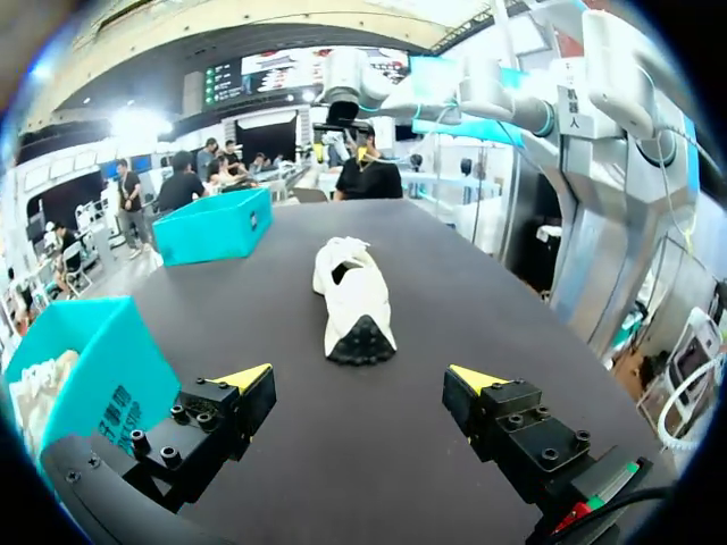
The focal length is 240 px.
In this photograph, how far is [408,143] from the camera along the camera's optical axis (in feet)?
17.265

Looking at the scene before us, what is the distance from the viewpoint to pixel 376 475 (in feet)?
0.538

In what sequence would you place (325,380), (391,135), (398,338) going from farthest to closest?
1. (391,135)
2. (398,338)
3. (325,380)

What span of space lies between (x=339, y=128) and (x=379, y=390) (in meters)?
0.559

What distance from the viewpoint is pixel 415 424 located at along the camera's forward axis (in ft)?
0.700

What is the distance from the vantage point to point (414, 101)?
649 mm

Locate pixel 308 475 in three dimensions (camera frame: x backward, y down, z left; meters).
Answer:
(-0.161, 0.180, 0.048)

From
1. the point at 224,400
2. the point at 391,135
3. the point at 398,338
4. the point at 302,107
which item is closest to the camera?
the point at 224,400

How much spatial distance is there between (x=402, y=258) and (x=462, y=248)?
0.668ft

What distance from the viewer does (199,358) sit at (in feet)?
0.909

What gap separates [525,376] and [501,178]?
3.421 m

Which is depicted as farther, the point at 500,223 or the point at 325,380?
the point at 500,223

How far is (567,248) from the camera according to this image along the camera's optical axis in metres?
0.590

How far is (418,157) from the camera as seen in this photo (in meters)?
4.564

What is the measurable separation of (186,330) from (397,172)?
1638 mm

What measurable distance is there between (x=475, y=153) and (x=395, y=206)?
323.8cm

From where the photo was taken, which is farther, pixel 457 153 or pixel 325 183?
pixel 457 153

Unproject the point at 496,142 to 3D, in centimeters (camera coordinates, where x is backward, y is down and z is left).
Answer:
(-135.8, -100.1, -100.0)

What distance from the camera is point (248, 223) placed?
0.590m

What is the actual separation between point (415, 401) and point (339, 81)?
653 millimetres

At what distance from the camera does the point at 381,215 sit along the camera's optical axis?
3.062 feet

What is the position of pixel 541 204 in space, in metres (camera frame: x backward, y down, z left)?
(-1.622, -0.650, -1.597)

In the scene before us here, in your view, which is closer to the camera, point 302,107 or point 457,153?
point 457,153
